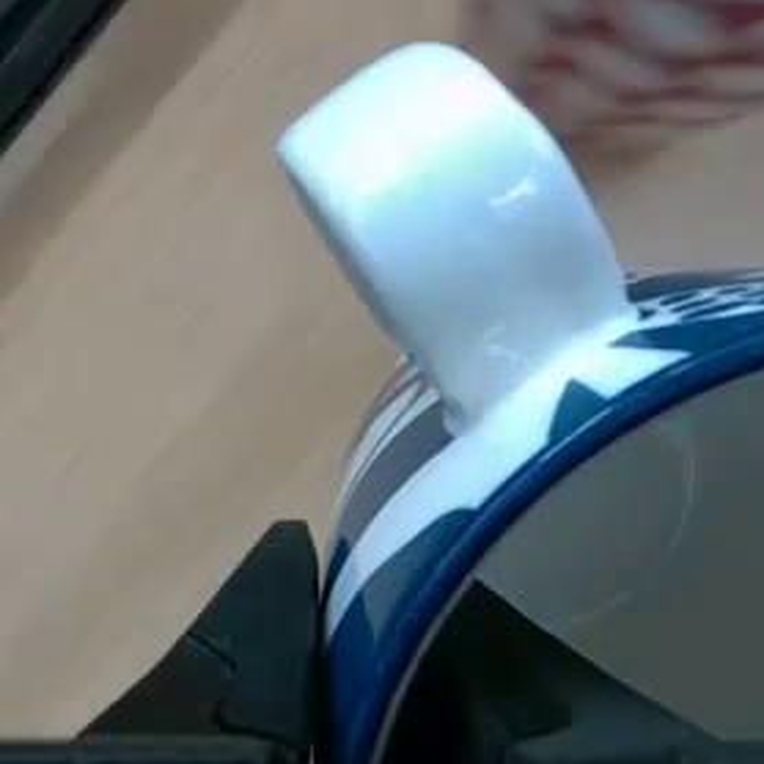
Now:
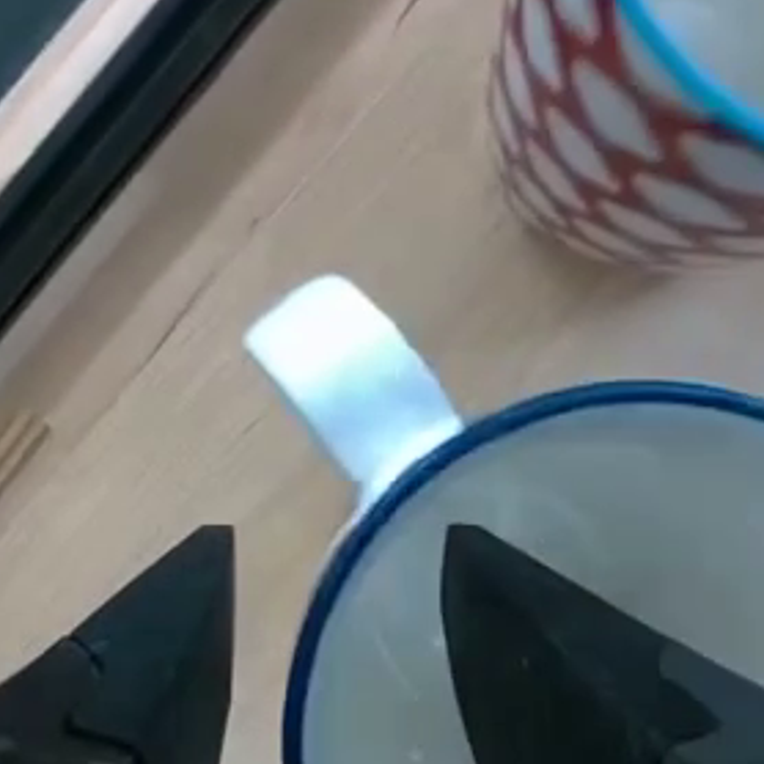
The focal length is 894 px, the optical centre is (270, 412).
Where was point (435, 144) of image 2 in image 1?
[398, 10]
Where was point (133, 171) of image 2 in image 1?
[74, 53]
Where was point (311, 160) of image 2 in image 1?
[265, 30]
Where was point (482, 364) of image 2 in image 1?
hidden
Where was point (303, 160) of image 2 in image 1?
[257, 32]
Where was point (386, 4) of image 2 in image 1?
out of view
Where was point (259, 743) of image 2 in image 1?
hidden
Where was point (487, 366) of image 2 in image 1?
hidden
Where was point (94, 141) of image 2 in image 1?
[31, 19]
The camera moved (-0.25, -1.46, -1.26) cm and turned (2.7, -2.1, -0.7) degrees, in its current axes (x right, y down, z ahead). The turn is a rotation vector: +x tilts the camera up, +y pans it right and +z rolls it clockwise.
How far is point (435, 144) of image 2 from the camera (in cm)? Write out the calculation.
Match in image 1: (398, 10)
Lens distortion: small
With the camera's turn undone = (398, 10) rotated by (-2.7, 2.1, 0.7) degrees = (433, 59)
Shift in y = 59 - 144 = -85 px
Pixels from centre = 59 - 412 = -353 px
Depth = (focal length * move down - pixels from centre * move ahead) / shift = (894 * (-1.46) - (-353) * (-1.26)) / (-85) = (-1305.24 - 444.78) / (-85) = -1750.02 / (-85) = 20.6 cm
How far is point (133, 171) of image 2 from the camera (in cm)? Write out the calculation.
Match in image 1: (74, 53)
Lens distortion: small
With the camera's turn undone = (74, 53) rotated by (-2.7, 2.1, 0.7) degrees = (115, 101)
Shift in y = 101 - 171 = -70 px
Pixels from centre = 101 - 412 = -311 px
Depth = (focal length * move down - pixels from centre * move ahead) / shift = (894 * (-1.46) - (-311) * (-1.26)) / (-70) = (-1305.24 - 391.86) / (-70) = -1697.1 / (-70) = 24.2 cm
